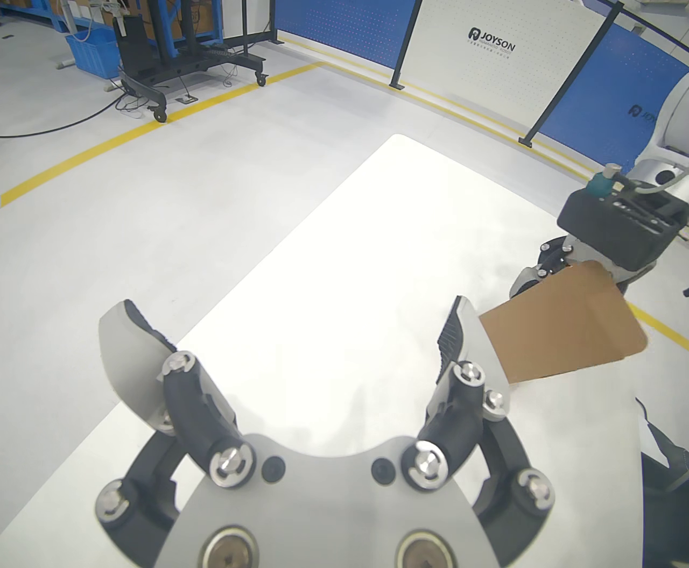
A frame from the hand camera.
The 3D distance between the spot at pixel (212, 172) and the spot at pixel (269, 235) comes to 55.0cm.
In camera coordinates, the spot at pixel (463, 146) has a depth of 211.5cm.
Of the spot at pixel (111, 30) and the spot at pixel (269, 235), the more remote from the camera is the spot at pixel (111, 30).
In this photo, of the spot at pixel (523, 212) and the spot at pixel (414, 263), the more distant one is the spot at pixel (523, 212).
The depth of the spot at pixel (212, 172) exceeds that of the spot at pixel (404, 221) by 91.5cm.
